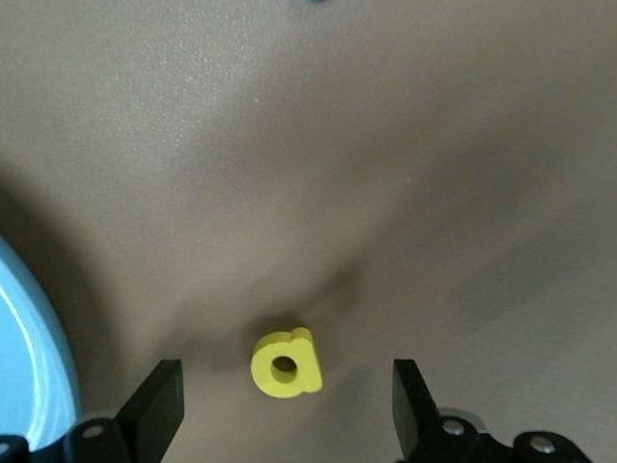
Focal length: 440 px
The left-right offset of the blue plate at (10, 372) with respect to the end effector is 10 centimeters to the left.
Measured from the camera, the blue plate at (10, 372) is 16 centimeters away.
